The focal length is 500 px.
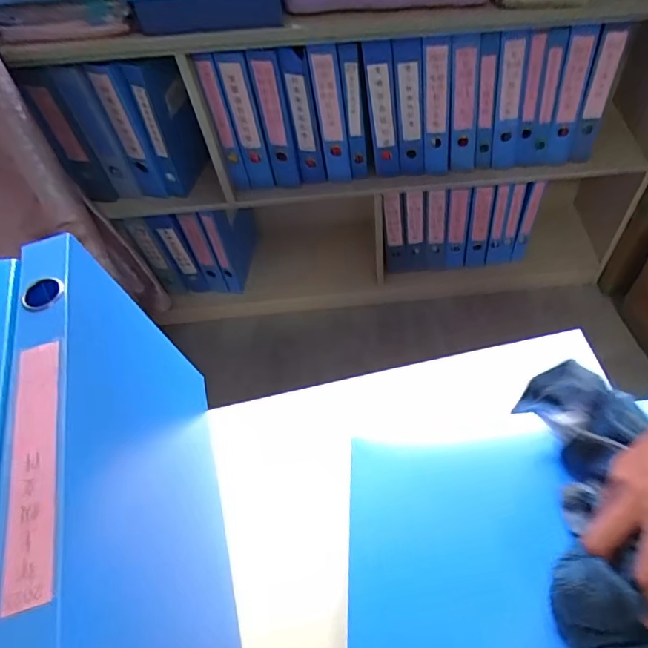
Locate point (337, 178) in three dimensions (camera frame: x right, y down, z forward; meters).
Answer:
(0.046, -0.348, 1.252)

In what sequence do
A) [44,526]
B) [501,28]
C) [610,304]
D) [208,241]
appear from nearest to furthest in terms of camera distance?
[44,526] < [501,28] < [208,241] < [610,304]

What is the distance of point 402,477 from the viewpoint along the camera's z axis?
1.578 feet

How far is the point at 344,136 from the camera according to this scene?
1155 mm

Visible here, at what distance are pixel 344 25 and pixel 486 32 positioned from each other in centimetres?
26.1

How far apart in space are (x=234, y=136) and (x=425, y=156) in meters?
0.427

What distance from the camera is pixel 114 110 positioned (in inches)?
43.07

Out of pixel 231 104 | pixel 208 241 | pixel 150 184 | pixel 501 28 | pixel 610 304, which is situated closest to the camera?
pixel 501 28

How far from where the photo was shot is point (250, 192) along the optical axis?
4.136 ft

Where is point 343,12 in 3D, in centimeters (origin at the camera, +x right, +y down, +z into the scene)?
(4.5, -53.9, 92.2)

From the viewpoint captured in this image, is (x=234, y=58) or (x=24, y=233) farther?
(x=24, y=233)

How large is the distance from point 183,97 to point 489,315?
1051mm

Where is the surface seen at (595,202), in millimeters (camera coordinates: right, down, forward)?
(811, -356, 1416)

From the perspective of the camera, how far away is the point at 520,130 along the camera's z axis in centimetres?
112.1

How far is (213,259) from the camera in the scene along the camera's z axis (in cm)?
143.7

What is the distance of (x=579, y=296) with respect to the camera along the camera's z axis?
1.550 m

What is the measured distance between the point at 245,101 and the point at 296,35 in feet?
0.607

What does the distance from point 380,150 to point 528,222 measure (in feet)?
1.452

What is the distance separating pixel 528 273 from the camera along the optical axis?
1.529 m

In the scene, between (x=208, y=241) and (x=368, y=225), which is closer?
(x=208, y=241)

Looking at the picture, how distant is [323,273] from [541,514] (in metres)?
1.128

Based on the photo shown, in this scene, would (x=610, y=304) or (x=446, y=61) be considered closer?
(x=446, y=61)

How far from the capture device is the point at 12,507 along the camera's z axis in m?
0.295
